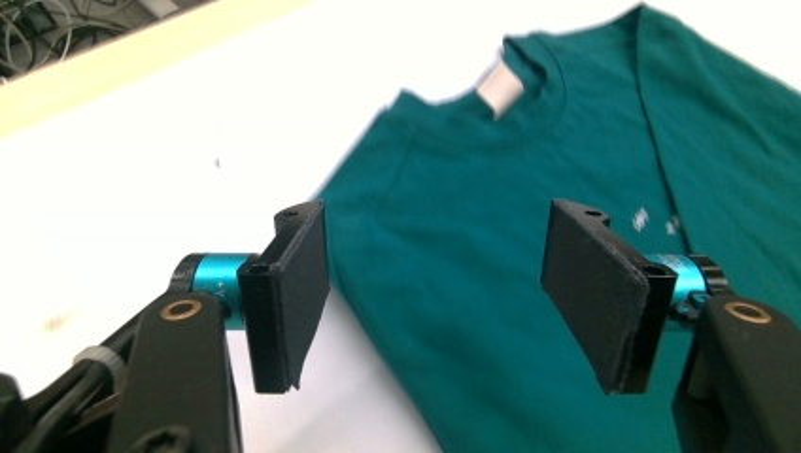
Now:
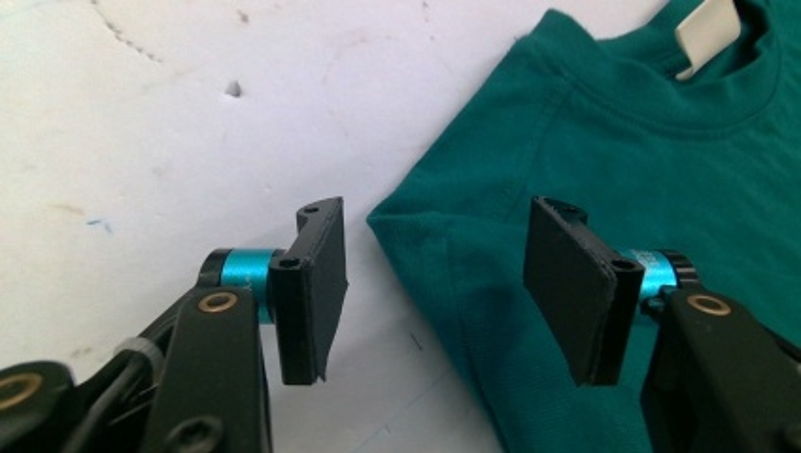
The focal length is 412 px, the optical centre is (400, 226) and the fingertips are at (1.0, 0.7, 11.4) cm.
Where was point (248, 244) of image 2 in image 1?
[225, 249]
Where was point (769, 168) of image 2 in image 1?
[555, 165]
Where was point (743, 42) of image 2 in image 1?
[533, 91]
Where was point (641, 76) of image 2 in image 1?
[461, 122]
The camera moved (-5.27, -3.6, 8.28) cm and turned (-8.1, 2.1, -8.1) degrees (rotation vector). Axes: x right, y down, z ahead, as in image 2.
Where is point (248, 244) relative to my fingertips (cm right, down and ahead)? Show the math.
Match in image 1: (225, 249)
Lens distortion: small
Without the rotation = (225, 249) rotated by (8.1, -2.1, 8.1) degrees = (208, 164)
Disparity in y = 164 - 244 = -80 px
Pixels from centre = 164 - 226 = -62 px
Depth = (focal length * move down - pixels from centre * move ahead) / disparity = (412 * (-3.6) - (-62) * 8.28) / (-80) = (-1483.2 - (-513.36)) / (-80) = -969.84 / (-80) = 12.1 cm
Right of the camera = (x - centre x) * depth / focal length = (248 - 400) * 12.1 / 412 = -4.5 cm
Down from the camera = (y - centre y) * depth / focal length = (244 - 226) * 12.1 / 412 = 0.5 cm
Offset = (right, down, depth) - fingertips = (-4.5, 0.5, 12.1) - (1.0, 0.7, 11.4) = (-5.5, -0.2, 0.7) cm
Would the fingertips close on that exact spot? no
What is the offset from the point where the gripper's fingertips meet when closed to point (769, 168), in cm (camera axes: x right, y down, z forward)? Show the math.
Match in image 1: (555, 165)
Lens distortion: small
Without the rotation = (555, 165) rotated by (8.1, -2.1, 8.1) degrees = (553, 127)
Disparity in x = 553 - 769 = -216 px
Pixels from centre = 553 - 400 = 153 px
Depth = (focal length * move right - pixels from centre * move ahead) / disparity = (412 * (-5.27) - 153 * 8.28) / (-216) = (-2171.24 - 1266.84) / (-216) = -3438.08 / (-216) = 15.9 cm
Right of the camera ~ 14.4 cm
Down from the camera ~ -2.3 cm
Offset = (right, down, depth) - fingertips = (14.4, -2.3, 15.9) - (1.0, 0.7, 11.4) = (13.4, -3.0, 4.5) cm
Would the fingertips close on that exact spot? no
